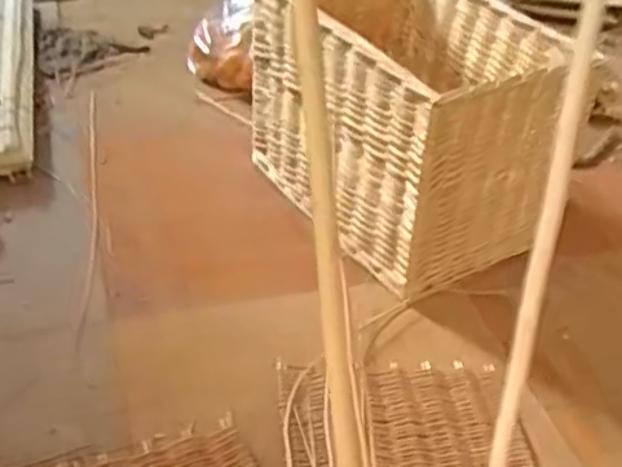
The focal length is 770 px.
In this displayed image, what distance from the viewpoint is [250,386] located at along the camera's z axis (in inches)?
43.00

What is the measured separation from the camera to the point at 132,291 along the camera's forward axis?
1224 millimetres

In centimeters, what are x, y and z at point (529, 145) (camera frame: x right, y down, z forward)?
(34.9, -13.9, 122.1)

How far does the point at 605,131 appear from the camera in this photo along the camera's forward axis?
1.711 m

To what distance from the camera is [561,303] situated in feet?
3.970

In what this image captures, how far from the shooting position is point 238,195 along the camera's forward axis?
1.567 metres

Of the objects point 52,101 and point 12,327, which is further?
point 52,101

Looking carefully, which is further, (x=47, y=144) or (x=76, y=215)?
(x=47, y=144)

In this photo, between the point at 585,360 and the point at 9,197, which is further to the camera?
the point at 9,197

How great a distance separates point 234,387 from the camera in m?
1.090

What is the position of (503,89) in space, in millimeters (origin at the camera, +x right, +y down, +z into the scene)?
(278, -205, 1113)

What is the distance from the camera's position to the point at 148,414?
42.01 inches

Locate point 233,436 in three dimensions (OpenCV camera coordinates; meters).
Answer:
(-0.101, 0.265, 0.996)

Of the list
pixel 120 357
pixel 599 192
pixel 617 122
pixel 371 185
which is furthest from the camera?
pixel 617 122

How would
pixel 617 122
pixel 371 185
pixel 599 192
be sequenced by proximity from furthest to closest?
pixel 617 122, pixel 599 192, pixel 371 185

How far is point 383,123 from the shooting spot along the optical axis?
3.927ft

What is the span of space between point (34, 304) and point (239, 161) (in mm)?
554

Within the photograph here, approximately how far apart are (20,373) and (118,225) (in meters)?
0.503

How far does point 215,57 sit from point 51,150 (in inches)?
15.88

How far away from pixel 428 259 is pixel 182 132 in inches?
26.64

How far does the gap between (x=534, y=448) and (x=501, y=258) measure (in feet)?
1.412

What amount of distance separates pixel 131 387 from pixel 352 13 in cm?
83.0

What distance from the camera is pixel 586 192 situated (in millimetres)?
1517
